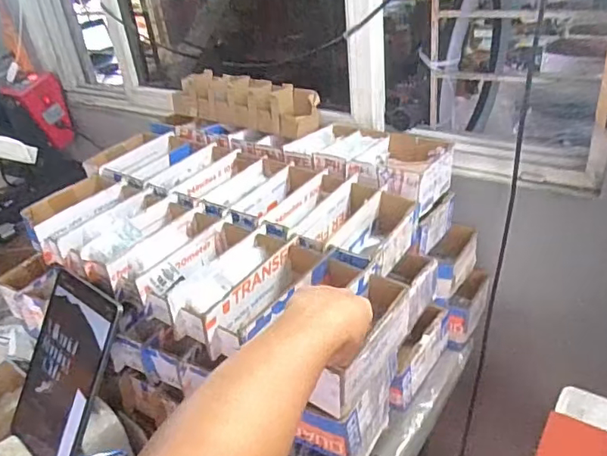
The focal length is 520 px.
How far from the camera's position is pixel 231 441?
297mm

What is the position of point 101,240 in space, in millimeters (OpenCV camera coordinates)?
(-292, 18, 759)

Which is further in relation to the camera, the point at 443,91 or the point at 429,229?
the point at 443,91

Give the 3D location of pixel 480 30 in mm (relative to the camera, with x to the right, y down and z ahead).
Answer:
(434, -484, 1286)

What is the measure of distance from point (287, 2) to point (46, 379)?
150.3 centimetres

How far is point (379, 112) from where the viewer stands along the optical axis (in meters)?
1.02

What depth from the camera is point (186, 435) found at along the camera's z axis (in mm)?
296

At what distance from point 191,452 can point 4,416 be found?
64.4 centimetres

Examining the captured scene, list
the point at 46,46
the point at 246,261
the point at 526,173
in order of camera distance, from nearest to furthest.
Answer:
the point at 246,261 → the point at 526,173 → the point at 46,46

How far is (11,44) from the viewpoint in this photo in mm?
1549

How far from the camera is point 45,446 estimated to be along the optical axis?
2.418ft

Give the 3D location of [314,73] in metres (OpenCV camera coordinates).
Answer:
(0.040, -0.558, 1.889)

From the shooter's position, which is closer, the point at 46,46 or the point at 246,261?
the point at 246,261

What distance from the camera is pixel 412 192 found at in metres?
0.84

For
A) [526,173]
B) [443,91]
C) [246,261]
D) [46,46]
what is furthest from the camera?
[46,46]

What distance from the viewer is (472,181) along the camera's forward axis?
961 millimetres

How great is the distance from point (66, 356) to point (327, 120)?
2.105 ft

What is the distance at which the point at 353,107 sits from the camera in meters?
1.03

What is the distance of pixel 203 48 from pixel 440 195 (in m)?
1.19

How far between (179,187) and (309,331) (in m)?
0.56

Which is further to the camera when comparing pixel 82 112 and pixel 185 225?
pixel 82 112

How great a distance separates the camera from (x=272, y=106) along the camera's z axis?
3.207ft

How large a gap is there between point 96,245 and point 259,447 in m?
0.53
